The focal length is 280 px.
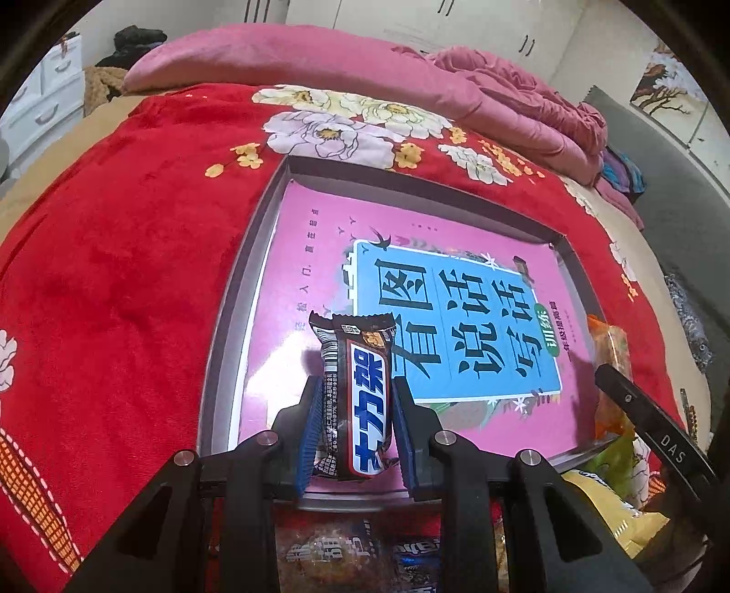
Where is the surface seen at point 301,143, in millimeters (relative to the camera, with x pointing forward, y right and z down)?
(245, -59, -173)

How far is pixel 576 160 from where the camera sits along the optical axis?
568 mm

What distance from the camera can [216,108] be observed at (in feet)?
0.848

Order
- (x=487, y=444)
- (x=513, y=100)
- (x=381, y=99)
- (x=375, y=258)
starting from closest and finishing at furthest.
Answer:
(x=487, y=444) < (x=375, y=258) < (x=381, y=99) < (x=513, y=100)

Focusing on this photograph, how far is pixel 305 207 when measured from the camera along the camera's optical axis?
0.659 ft

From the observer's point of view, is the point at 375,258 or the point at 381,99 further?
the point at 381,99

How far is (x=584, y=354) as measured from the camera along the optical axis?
0.201 m

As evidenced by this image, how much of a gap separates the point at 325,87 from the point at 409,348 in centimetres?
46.7

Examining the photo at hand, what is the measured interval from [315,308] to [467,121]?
553 millimetres

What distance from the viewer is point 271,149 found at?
9.13 inches

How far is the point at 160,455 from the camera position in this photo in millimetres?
97

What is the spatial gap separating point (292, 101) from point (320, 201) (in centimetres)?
24.2

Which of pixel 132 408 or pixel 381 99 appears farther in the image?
pixel 381 99

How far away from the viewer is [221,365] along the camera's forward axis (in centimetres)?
11.4

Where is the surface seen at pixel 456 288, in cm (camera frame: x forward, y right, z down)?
(19.9, 7.1, -1.8)

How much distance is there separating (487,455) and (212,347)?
0.111m

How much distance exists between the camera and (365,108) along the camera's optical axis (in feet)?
1.122
